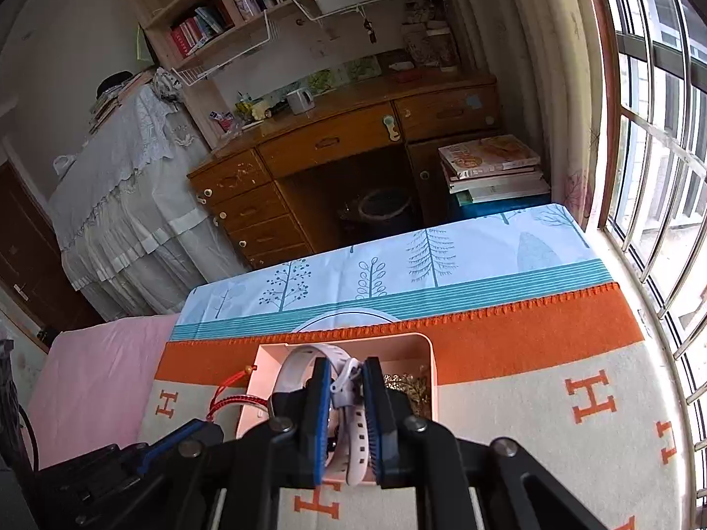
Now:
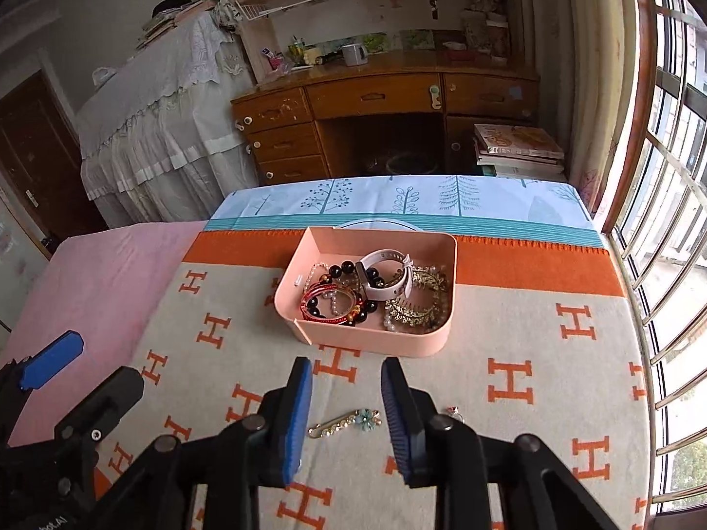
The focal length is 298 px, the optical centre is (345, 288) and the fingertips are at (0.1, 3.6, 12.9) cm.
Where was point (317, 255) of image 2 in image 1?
[277, 371]
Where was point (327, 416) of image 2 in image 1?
out of view
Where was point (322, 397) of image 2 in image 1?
out of view
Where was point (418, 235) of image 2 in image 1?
[386, 336]
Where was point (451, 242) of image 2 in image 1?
[423, 342]
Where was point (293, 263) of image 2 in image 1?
[253, 385]
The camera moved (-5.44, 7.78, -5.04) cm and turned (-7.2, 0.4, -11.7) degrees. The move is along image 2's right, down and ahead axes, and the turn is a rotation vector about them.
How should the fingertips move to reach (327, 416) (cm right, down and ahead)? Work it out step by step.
Match in image 1: out of view, so can't triangulate
Estimated depth ≈ 26.2 cm
Right of the camera ≈ -1.7 cm
Down from the camera ≈ 12.1 cm
Offset = (right, down, depth) − fingertips = (-1.7, 12.1, 26.2) − (0.1, 3.6, 12.9) = (-1.8, 8.5, 13.3) cm
Would closing now pinch that exact spot? no
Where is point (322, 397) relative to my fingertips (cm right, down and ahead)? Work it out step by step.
Match in image 1: out of view, so can't triangulate
Estimated depth ≈ 27.5 cm
Right of the camera ≈ -2.3 cm
Down from the camera ≈ 10.6 cm
Offset = (right, down, depth) − fingertips = (-2.3, 10.6, 27.5) − (0.1, 3.6, 12.9) = (-2.4, 7.0, 14.6) cm
Would closing now pinch that exact spot? no
